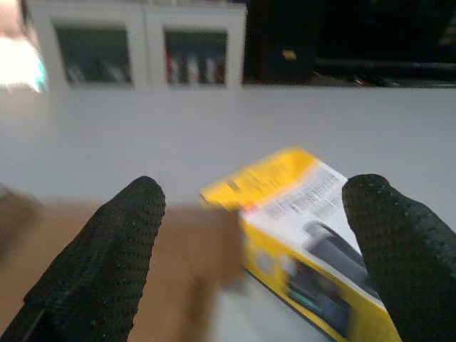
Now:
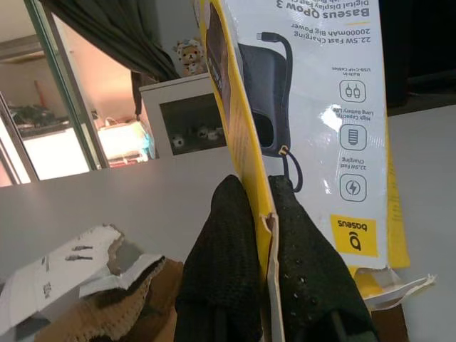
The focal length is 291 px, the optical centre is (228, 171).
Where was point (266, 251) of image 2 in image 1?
on the gripper
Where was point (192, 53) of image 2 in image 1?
out of view
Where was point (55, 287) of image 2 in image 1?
out of view
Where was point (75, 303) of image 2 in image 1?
out of view
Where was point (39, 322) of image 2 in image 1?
out of view
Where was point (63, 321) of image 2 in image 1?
out of view
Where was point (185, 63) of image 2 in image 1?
out of view
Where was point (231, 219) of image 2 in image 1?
on the gripper
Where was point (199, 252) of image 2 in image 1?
on the gripper
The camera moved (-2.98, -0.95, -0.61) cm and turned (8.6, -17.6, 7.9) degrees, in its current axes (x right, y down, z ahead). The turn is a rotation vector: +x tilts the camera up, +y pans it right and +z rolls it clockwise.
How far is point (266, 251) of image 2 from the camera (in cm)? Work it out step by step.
In image 1: it moves with the camera, so can't triangulate
Estimated depth ≈ 6.7 cm
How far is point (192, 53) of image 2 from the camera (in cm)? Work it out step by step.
In image 1: out of view, so can't triangulate
Estimated depth ≈ 124.9 cm
